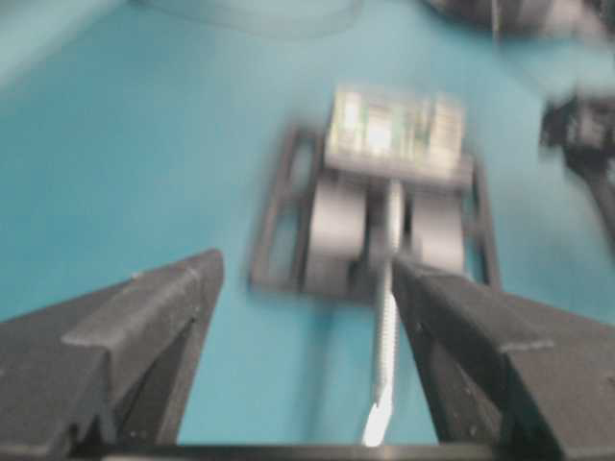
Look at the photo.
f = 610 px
**Tell me how far into the scene pixel (520, 225) sits, measured from the camera. Tell me briefly.**
About 46.4 centimetres from the camera.

**Tell me how far into the scene pixel (62, 189) sits, measured from the camera. Tell me briefly.**
About 42.6 centimetres from the camera.

**Tell me how far into the scene the PCB at (394, 131) sits, measured from the camera. Tell me briefly.**
About 43.7 centimetres from the camera.

**Tell me how far into the scene pixel (78, 209) sits, measured from the camera. Tell me briefly.**
About 41.5 centimetres from the camera.

**Tell me how far into the scene pixel (159, 169) sits, measured from the camera. Tell me briefly.**
About 45.2 centimetres from the camera.

